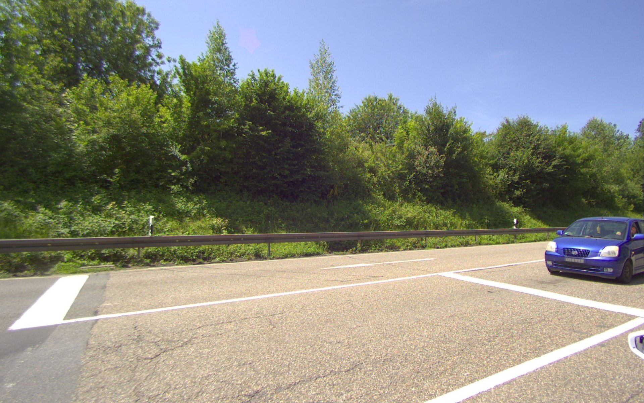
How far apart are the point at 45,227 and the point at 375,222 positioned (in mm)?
12649

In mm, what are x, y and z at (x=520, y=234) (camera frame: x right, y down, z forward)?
(12436, 1862, 21005)

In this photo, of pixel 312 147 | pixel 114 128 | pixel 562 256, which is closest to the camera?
pixel 562 256

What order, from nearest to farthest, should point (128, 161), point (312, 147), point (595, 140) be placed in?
point (128, 161) → point (312, 147) → point (595, 140)

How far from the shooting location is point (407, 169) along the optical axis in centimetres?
2250

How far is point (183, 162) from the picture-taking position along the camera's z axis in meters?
14.0

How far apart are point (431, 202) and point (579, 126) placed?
26.5 meters

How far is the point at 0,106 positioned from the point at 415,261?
15052 millimetres

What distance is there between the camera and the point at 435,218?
19.1 metres

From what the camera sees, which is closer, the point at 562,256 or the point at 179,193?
the point at 562,256

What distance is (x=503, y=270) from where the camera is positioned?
8557 millimetres

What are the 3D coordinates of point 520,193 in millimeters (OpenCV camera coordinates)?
(15839, -813, 26648)

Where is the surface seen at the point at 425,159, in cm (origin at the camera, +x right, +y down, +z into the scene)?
(646, -273, 2111)

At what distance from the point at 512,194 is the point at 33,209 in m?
28.8

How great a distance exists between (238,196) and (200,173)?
6.19 feet

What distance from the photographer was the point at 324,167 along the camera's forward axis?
17.1 m

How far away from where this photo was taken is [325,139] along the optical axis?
15.6 meters

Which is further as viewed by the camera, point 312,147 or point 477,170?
point 477,170

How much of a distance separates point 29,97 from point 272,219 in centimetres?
1108

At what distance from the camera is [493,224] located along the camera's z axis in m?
21.9

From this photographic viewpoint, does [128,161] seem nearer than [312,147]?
Yes

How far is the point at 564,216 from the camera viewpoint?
93.1 ft

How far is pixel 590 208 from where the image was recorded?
33.6 m
